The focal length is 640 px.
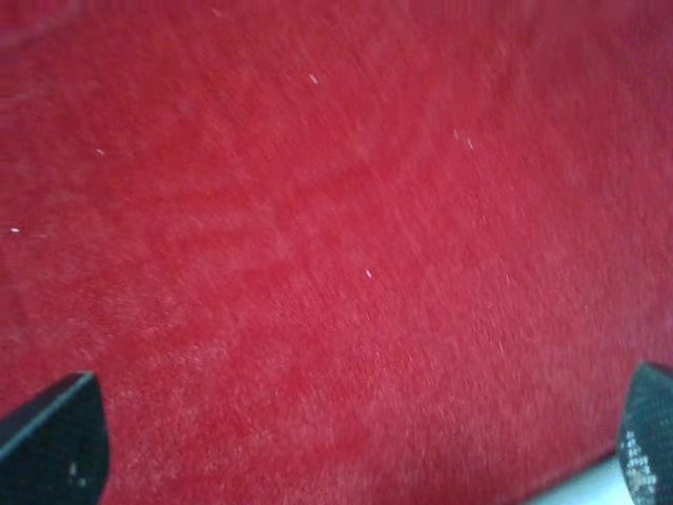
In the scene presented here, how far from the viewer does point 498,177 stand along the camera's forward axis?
1.157ft

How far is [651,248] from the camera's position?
1.138 feet

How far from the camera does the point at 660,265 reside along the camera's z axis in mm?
345

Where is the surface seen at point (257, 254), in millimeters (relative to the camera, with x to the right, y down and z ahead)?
(-41, 3, 337)

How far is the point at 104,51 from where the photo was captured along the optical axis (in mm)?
359

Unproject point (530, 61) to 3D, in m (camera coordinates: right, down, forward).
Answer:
(0.112, -0.107, 0.369)

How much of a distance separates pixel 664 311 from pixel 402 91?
183 mm

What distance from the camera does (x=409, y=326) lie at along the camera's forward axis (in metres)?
0.331

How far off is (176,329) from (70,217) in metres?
0.082

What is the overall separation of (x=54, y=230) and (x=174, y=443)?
0.126m

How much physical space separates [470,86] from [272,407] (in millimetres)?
207

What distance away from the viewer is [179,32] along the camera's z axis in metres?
0.363

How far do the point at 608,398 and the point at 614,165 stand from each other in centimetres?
12.6

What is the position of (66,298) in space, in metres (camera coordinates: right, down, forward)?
(-0.136, 0.025, 0.327)

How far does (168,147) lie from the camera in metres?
0.348

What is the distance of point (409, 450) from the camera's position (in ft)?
1.040

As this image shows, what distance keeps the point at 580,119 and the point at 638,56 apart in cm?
5.5

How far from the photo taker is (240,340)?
0.326m
